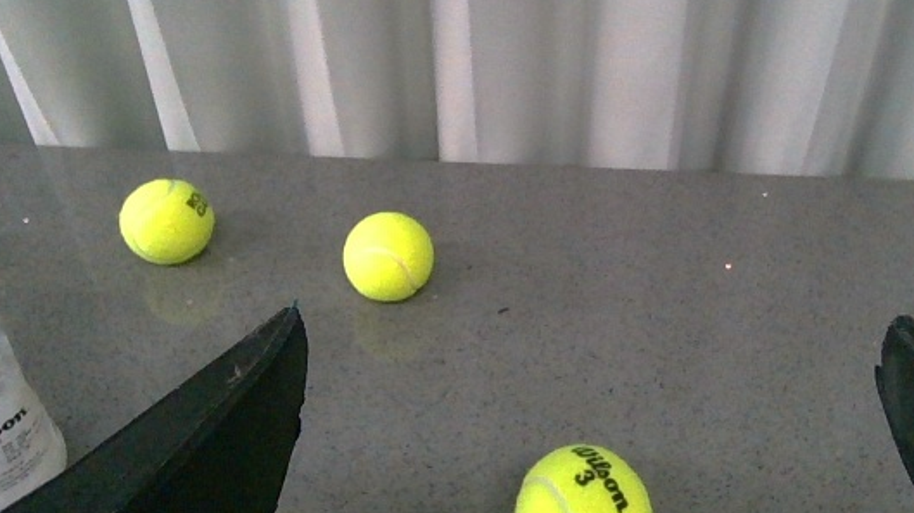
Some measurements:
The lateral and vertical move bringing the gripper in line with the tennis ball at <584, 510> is 0.019 m right and 0.220 m down.
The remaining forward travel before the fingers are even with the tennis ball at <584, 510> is 0.120 m.
